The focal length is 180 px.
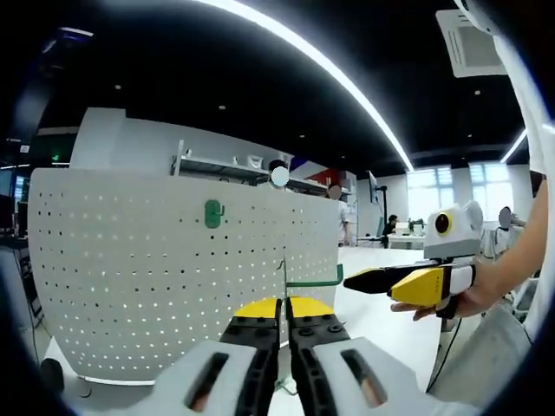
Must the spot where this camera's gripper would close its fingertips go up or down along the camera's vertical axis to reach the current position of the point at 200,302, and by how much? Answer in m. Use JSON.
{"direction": "down", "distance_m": 0.096}

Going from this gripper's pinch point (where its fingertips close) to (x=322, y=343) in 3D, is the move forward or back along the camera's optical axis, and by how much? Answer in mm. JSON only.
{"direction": "back", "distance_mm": 71}

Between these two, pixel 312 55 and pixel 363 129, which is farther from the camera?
pixel 363 129

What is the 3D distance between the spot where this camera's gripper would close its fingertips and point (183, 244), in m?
0.182

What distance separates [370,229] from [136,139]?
583.0 centimetres

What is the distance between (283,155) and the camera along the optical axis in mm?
3171

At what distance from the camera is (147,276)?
0.200 metres

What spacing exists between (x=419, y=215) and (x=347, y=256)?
4669 mm

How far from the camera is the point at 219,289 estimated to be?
10.83 inches

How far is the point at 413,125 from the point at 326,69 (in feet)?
7.961

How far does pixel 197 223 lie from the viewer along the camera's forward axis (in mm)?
258

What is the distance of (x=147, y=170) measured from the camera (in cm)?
209.3

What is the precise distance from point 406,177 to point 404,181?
0.177m

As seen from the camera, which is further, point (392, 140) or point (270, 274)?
point (392, 140)

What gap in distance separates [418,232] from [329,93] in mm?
3161

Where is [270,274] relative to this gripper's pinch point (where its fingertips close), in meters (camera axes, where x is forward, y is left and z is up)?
(0.223, 0.017, -0.073)

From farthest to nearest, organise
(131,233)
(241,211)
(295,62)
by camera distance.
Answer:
(295,62) → (241,211) → (131,233)

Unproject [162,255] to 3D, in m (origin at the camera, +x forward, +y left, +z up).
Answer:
(0.219, 0.168, -0.063)

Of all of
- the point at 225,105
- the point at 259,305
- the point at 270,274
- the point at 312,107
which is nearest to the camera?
the point at 259,305

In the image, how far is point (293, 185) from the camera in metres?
3.488

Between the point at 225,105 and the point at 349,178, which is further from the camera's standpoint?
the point at 349,178

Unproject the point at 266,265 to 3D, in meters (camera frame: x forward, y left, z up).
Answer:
(0.341, 0.025, -0.104)

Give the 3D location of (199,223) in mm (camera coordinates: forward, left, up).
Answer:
(260, 123, -18)

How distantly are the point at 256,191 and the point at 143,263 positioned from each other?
0.228m

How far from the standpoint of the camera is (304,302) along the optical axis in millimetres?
91

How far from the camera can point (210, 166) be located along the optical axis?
236.4cm

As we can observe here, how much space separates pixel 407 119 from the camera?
2.466 m
